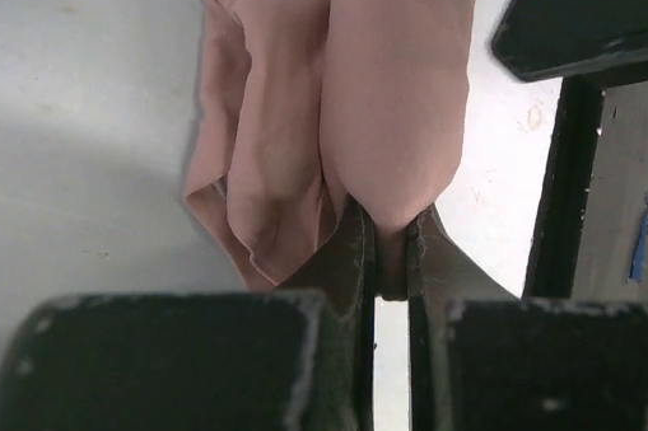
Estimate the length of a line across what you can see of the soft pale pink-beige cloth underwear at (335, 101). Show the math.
True size ≈ 6.8 cm
Edges: (200, 87), (464, 115)
Size in pixels = √((464 − 200)² + (115 − 87)²) = 265 px
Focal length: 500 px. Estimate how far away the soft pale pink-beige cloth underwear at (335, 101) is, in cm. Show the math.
Depth = focal length × true size / size in pixels = 500 × 6.8 / 265 = 12.8 cm
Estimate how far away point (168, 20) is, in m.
0.124
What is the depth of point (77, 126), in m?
0.112
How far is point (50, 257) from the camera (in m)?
0.108
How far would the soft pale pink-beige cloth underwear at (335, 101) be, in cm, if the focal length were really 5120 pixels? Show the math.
Depth = focal length × true size / size in pixels = 5120 × 6.8 / 265 = 131.4 cm
